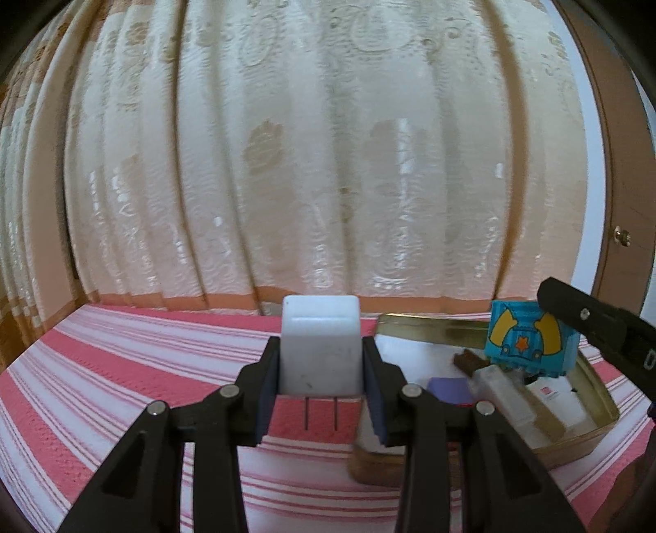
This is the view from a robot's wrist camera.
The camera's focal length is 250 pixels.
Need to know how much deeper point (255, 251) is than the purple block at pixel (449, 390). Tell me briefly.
Estimated 21.1 cm.
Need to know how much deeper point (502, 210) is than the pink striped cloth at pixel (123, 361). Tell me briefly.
Estimated 4.5 cm.
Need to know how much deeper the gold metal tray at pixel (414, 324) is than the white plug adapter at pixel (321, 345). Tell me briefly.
Estimated 19.9 cm.
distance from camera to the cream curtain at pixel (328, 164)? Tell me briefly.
Looks like 30.9 cm.
